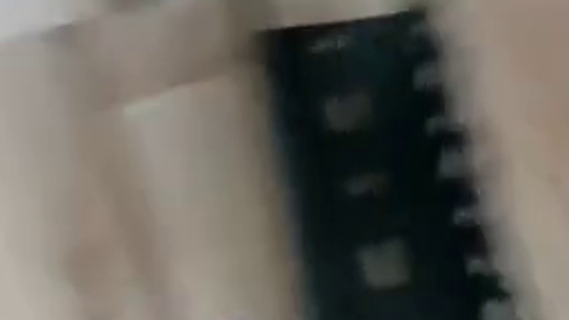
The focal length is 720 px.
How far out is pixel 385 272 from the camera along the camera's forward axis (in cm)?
19.6

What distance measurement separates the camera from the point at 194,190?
20.9 centimetres

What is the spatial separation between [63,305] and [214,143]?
2.29 inches

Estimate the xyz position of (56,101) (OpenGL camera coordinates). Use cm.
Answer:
(-6.1, 1.5, -22.2)

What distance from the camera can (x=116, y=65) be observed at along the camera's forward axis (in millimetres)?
227

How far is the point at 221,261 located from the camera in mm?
200

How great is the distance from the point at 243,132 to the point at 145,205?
3.4 centimetres

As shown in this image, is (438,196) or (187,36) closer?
(438,196)

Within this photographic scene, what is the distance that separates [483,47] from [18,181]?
13.9 cm

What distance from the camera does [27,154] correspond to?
21.5 centimetres

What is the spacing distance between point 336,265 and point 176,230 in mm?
44

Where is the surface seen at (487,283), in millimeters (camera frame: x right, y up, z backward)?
(56, -34, -193)

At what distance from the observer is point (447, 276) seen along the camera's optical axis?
19.4 centimetres

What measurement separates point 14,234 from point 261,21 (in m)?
0.092

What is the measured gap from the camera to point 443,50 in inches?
8.91

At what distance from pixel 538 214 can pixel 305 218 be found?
68 mm

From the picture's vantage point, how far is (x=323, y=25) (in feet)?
0.759

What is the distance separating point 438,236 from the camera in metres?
0.199

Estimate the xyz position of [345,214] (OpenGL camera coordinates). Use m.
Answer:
(0.017, -0.015, -0.204)

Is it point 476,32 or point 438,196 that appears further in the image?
point 476,32
